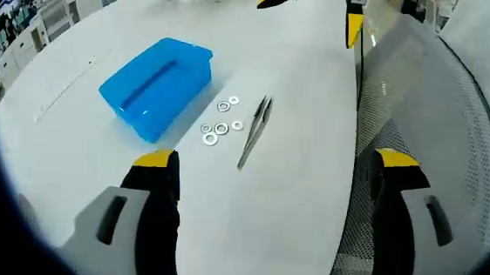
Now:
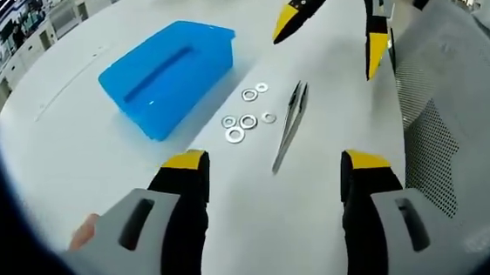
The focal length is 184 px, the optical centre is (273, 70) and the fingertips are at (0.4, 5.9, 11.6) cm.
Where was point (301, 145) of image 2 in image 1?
[264, 148]
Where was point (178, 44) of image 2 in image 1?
[165, 59]
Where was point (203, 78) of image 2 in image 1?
[187, 92]
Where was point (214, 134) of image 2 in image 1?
[194, 138]
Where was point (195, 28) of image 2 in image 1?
[180, 46]
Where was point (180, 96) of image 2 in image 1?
[169, 107]
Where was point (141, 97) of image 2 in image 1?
[135, 104]
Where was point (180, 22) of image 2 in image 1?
[168, 39]
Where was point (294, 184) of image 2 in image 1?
[257, 181]
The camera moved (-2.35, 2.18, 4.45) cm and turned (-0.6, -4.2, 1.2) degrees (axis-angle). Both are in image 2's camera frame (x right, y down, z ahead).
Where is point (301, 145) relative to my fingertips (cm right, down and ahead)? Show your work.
In image 1: (264, 148)
Lens distortion: too large to triangulate
Depth ~ 16.9 cm
Right of the camera ~ 2.8 cm
Down from the camera ~ 7.4 cm
Offset = (right, down, depth) - fingertips = (2.8, 7.4, 16.9) - (0.4, 5.9, 11.6) = (2.4, 1.5, 5.3) cm
Between the fingers? no
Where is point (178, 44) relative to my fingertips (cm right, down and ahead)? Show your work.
In image 1: (165, 59)
Lens distortion: significant, but it mostly cancels in the depth
With the camera's turn undone = (165, 59) rotated by (0.6, 4.2, -1.2) degrees = (182, 60)
Shift in y = 60 - 44 = 16 px
Pixels from centre = 60 - 70 = -10 px
Depth = (focal length * move down - pixels from centre * move ahead) / shift = (184 * 2.18 - (-10) * 4.45) / 16 = (401.12 - (-44.5)) / 16 = 445.62 / 16 = 27.9 cm
Right of the camera ~ -16.0 cm
Down from the camera ~ -4.4 cm
Offset = (right, down, depth) - fingertips = (-16.0, -4.4, 27.9) - (0.4, 5.9, 11.6) = (-16.4, -10.3, 16.3) cm
Between the fingers? no
